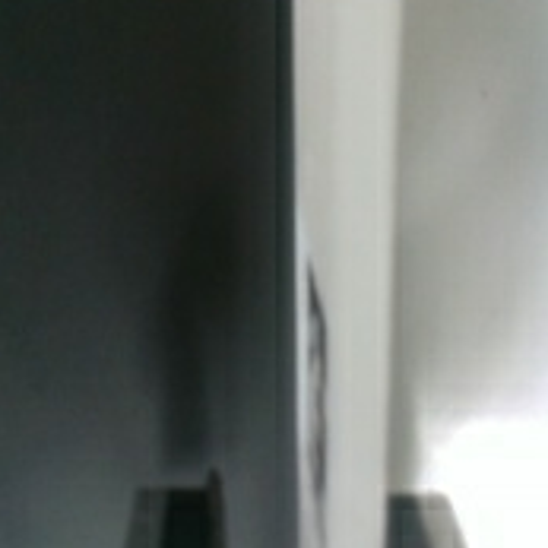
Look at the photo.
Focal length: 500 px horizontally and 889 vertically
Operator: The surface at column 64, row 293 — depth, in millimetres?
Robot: 84 millimetres from the camera.
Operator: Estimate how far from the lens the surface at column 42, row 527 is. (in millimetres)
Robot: Maybe 92 millimetres.
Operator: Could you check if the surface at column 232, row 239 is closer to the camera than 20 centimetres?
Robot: yes
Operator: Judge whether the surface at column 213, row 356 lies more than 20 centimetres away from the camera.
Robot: no
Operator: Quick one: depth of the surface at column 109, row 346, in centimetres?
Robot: Roughly 8.6 centimetres from the viewpoint.
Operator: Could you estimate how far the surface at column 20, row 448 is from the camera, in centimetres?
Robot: Estimated at 8.9 centimetres.
